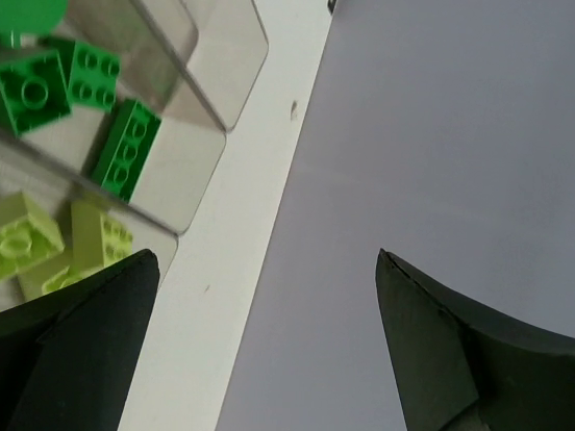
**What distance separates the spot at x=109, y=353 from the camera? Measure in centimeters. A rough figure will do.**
11cm.

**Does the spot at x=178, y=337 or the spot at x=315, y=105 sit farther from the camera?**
The spot at x=315, y=105.

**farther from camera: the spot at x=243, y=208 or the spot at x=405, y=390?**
The spot at x=243, y=208.

